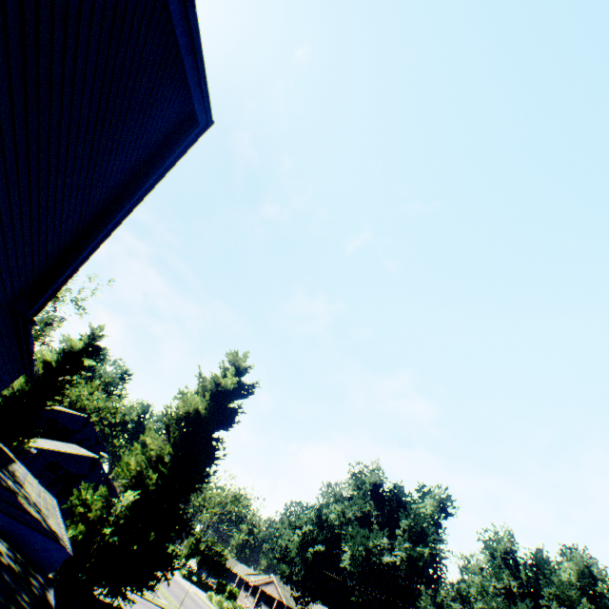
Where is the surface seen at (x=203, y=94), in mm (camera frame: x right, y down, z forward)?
(-1937, -4011, 5820)

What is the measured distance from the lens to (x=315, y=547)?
3512cm

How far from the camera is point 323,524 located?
3897 cm

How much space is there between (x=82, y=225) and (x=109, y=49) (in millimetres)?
4531

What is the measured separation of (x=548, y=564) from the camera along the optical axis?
47.0 meters

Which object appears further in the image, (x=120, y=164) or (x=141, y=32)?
(x=120, y=164)

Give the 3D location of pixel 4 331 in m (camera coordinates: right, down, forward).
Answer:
(-8.61, 0.78, 8.73)

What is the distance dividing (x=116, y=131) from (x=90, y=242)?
3.14 meters

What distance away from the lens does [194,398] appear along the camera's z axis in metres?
20.2

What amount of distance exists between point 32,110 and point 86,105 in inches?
31.5

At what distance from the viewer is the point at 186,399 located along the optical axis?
792 inches

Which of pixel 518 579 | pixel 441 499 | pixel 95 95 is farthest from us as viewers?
pixel 518 579

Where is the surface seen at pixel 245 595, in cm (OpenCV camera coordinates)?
(-1145, 5597, 5862)

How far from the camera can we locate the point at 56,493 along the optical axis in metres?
30.7

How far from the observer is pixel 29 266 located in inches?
273

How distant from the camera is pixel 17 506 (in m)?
6.58

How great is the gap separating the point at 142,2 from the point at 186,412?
2134 cm

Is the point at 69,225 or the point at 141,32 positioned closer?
the point at 141,32

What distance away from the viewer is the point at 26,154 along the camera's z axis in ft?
14.2

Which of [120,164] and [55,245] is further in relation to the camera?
[55,245]

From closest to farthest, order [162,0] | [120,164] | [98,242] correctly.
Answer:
[162,0] → [120,164] → [98,242]

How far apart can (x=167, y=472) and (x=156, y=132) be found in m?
19.0

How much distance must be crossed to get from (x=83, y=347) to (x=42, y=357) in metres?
3.26
